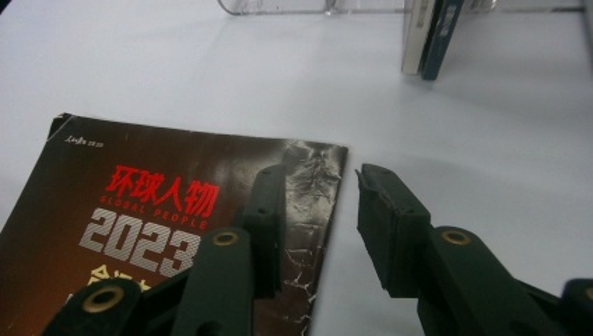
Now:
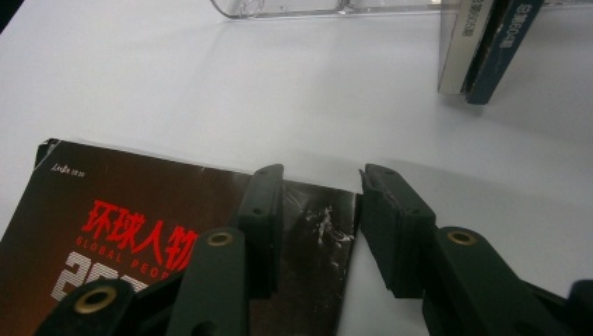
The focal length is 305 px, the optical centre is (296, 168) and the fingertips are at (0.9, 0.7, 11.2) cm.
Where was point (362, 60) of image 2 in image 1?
[344, 50]
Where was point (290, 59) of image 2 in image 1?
[285, 49]
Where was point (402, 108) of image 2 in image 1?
[374, 85]
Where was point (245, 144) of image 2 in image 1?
[249, 116]
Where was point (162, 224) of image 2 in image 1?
[181, 180]
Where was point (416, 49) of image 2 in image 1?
[385, 42]
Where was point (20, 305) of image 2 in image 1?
[49, 255]
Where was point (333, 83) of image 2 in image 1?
[321, 67]
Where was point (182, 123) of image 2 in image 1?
[192, 101]
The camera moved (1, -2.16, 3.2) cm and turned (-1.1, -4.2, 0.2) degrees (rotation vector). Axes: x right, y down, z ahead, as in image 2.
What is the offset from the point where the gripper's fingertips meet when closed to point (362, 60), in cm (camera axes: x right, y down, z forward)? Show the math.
Match in image 1: (344, 50)
Lens distortion: small
With the camera's turn undone = (344, 50) rotated by (1.1, 4.2, -0.2) degrees = (367, 41)
Disparity in y = 41 - 60 = -19 px
Pixels from centre = 41 - 168 = -127 px
Depth = (focal length · move down - pixels from centre · move ahead) / disparity = (305 · (-2.16) - (-127) · 3.2) / (-19) = (-658.8 - (-406.4)) / (-19) = -252.4 / (-19) = 13.3 cm
Right of the camera = (x - centre x) · depth / focal length = (362 - 296) · 13.3 / 305 = 2.9 cm
Down from the camera = (y - centre y) · depth / focal length = (60 - 168) · 13.3 / 305 = -4.7 cm
From the fingertips = (right, down, depth) - fingertips = (2.9, -4.7, 13.3) - (0.9, 0.7, 11.2) = (2.0, -5.4, 2.1) cm
Is that point where the fingertips would close? no
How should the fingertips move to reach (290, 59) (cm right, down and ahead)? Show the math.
Match in image 1: (285, 49)
Lens distortion: small
With the camera's turn undone = (285, 49) rotated by (1.1, 4.2, -0.2) degrees = (307, 42)
Disparity in x = 307 - 290 = 17 px
Pixels from centre = 307 - 296 = 11 px
Depth = (focal length · move right - pixels from centre · move ahead) / disparity = (305 · 1 - 11 · 3.2) / 17 = (305 - 35.2) / 17 = 269.8 / 17 = 15.9 cm
Right of the camera = (x - centre x) · depth / focal length = (290 - 296) · 15.9 / 305 = -0.3 cm
Down from the camera = (y - centre y) · depth / focal length = (59 - 168) · 15.9 / 305 = -5.7 cm
From the fingertips = (right, down, depth) - fingertips = (-0.3, -5.7, 15.9) - (0.9, 0.7, 11.2) = (-1.2, -6.4, 4.7) cm
Is that point where the fingertips would close? no
